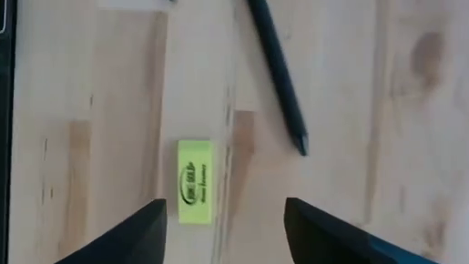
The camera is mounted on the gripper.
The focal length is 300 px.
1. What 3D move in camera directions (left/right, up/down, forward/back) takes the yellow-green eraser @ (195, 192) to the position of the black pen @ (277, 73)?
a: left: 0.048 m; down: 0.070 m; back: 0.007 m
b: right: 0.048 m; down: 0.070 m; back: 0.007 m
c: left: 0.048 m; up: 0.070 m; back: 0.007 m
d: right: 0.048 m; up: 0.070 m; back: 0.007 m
d: right: 0.048 m; up: 0.070 m; back: 0.007 m
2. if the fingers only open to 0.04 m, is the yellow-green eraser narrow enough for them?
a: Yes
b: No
a: Yes
